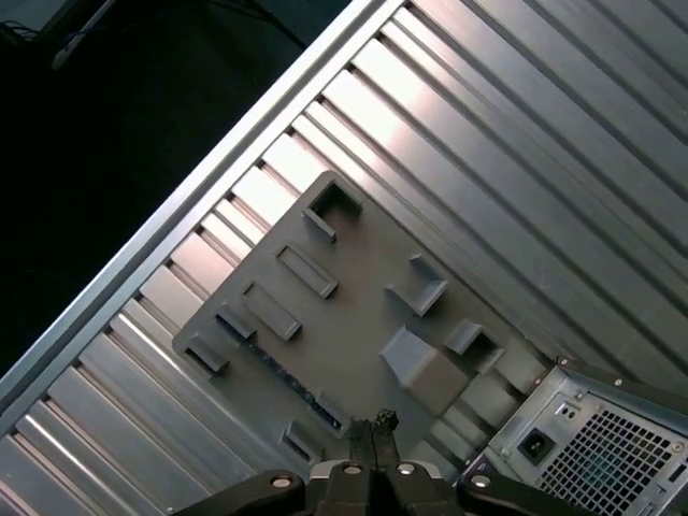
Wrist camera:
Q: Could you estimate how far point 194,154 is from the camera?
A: Close to 120.2 cm.
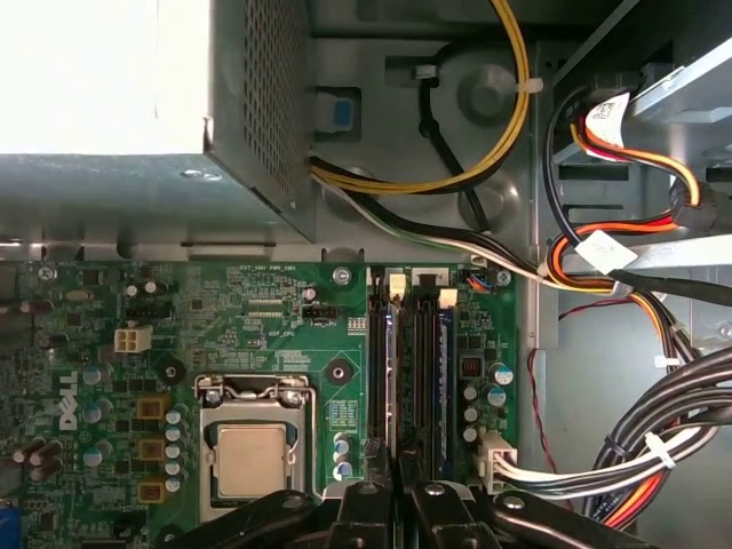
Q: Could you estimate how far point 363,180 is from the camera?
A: Close to 18.5 cm.
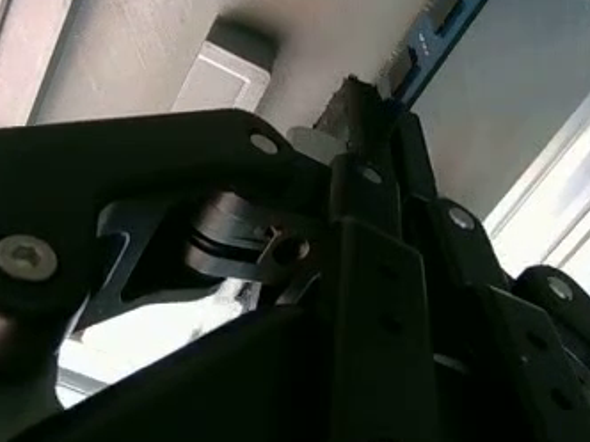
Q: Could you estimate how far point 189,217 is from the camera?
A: Close to 11.3 cm.
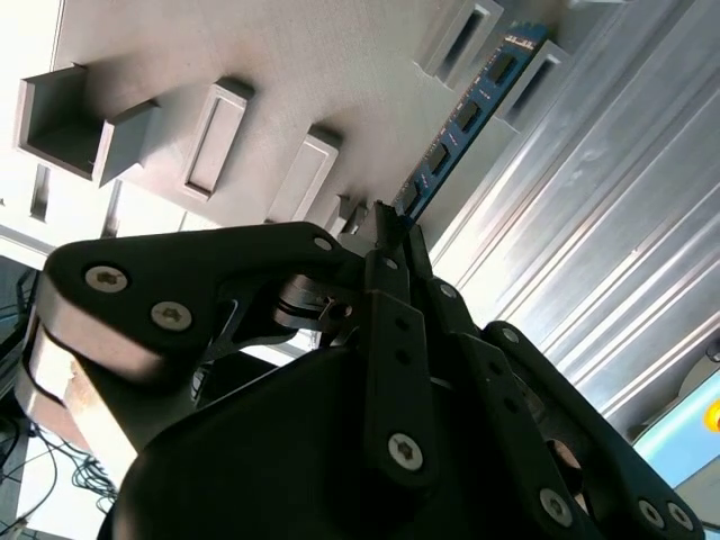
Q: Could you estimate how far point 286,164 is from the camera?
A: Close to 22.8 cm.
